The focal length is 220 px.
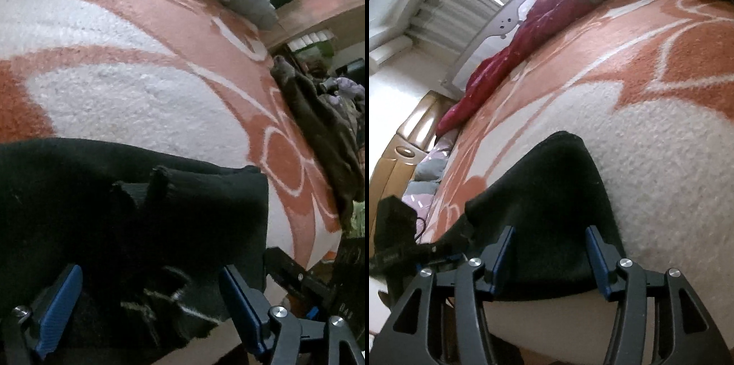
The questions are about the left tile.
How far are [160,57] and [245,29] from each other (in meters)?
0.83

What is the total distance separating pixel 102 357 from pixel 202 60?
16.12 inches

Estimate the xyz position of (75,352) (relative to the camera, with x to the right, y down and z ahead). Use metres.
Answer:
(-0.061, 0.101, 0.093)

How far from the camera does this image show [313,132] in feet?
2.16

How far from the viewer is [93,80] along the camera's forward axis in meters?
0.18

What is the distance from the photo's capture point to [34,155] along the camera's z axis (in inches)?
4.01

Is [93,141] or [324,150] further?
[324,150]

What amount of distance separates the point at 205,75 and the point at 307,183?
0.38m

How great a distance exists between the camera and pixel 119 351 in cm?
11.2

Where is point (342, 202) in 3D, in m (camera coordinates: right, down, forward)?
(0.589, 0.049, 0.662)

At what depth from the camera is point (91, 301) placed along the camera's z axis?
0.11 meters

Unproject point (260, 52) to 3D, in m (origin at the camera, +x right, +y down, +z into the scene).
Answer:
(0.337, -0.539, 0.775)

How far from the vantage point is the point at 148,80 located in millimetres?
227

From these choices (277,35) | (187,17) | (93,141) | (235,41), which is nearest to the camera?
(93,141)

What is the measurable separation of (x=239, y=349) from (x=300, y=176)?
1.373ft

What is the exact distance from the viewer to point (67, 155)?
0.11 meters

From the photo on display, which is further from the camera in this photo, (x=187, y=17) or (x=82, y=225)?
(x=187, y=17)

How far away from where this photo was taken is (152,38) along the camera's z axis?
0.891ft

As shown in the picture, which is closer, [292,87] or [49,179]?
[49,179]

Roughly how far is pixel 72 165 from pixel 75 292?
0.07 metres

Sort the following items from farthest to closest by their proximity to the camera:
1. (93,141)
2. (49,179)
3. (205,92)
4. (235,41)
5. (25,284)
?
(235,41), (205,92), (93,141), (49,179), (25,284)

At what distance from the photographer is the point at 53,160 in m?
0.11

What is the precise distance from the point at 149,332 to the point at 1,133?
16.5 centimetres
